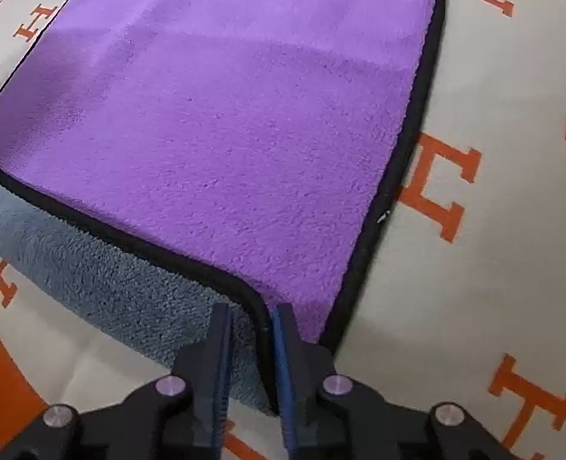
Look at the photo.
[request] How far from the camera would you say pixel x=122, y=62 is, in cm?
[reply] about 19.0 cm
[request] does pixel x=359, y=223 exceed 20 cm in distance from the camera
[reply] no
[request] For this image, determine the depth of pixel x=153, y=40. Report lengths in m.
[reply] about 0.190 m
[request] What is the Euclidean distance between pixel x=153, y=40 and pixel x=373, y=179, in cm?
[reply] about 15.3 cm
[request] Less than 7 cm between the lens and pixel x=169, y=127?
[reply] no
